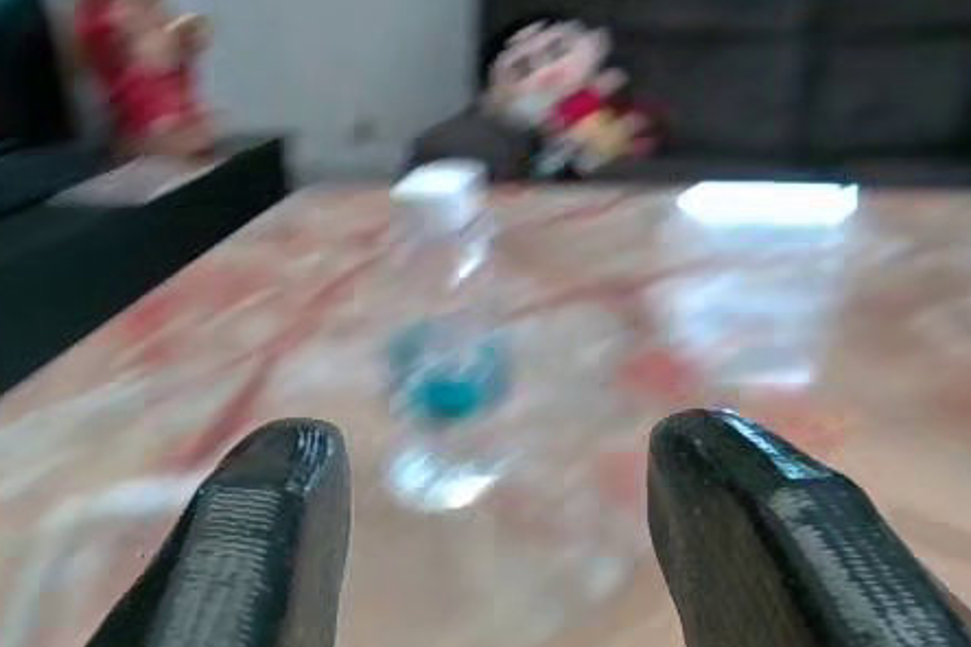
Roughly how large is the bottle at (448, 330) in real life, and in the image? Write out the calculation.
Actual size ≈ 14.4 cm
Opposite edges: (448, 162), (448, 508)
Size in pixels = 508 − 162 = 346 px
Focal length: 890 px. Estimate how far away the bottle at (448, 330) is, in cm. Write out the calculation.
Distance from the camera = focal length × actual size / size in pixels = 890 × 14.4 / 346 = 37.0 cm
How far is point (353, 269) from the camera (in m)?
0.681
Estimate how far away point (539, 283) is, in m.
0.631
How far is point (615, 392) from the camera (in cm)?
47.3
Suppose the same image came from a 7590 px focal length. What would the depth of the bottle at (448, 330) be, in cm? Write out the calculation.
Distance from the camera = focal length × actual size / size in pixels = 7590 × 14.4 / 346 = 315.9 cm
